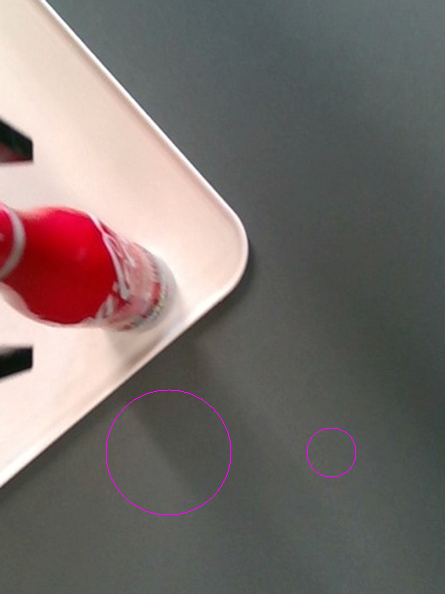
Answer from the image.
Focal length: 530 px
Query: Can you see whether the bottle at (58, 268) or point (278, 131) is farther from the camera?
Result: point (278, 131)
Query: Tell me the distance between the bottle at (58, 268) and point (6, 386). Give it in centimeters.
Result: about 17.6 centimeters
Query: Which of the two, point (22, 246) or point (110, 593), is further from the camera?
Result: point (110, 593)
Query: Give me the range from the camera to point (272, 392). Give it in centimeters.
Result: about 31.1 centimeters
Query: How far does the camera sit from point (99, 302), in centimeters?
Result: about 20.9 centimeters
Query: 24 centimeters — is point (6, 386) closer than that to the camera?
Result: no
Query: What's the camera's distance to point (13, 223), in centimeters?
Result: about 15.8 centimeters
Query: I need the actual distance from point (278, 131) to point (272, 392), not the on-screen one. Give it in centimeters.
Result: about 15.4 centimeters
